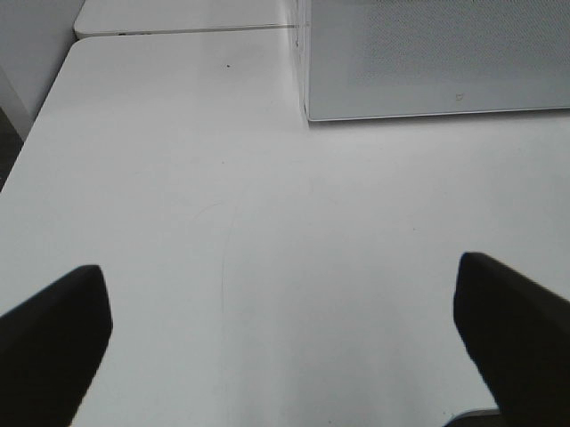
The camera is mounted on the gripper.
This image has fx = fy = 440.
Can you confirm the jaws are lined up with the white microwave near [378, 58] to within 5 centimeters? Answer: No
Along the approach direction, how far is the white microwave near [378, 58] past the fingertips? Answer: 38.8 centimeters
